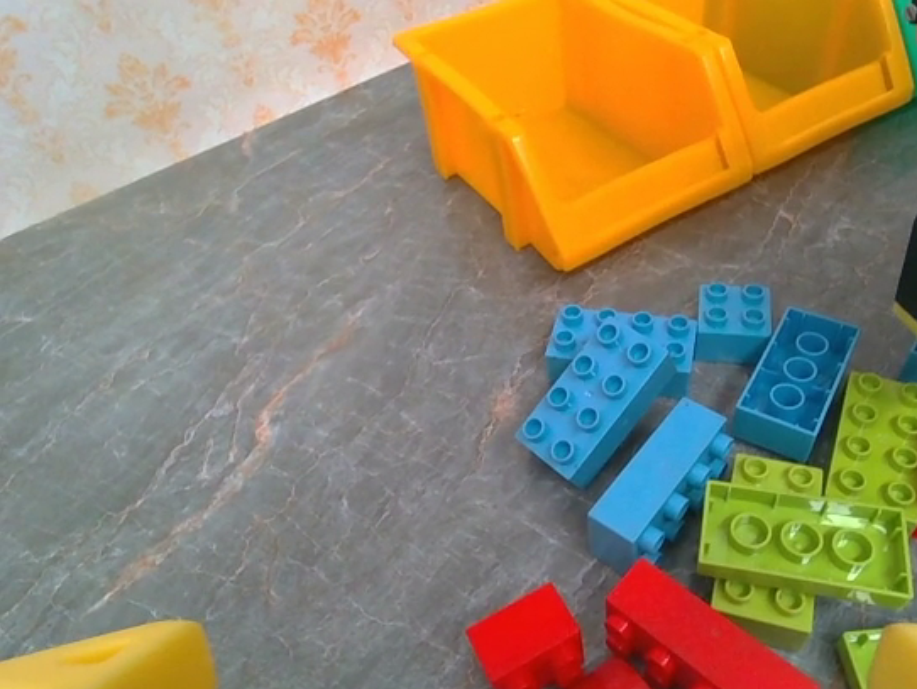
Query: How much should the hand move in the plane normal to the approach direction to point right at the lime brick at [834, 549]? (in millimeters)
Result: Right: 95 mm and down: 61 mm
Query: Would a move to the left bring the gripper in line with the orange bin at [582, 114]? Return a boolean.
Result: False
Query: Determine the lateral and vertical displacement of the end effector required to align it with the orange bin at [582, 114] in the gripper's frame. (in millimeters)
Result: Right: 27 mm and up: 55 mm
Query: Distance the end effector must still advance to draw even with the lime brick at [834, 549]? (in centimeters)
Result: 10.4 cm
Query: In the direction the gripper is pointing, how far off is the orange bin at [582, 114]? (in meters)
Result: 0.420 m
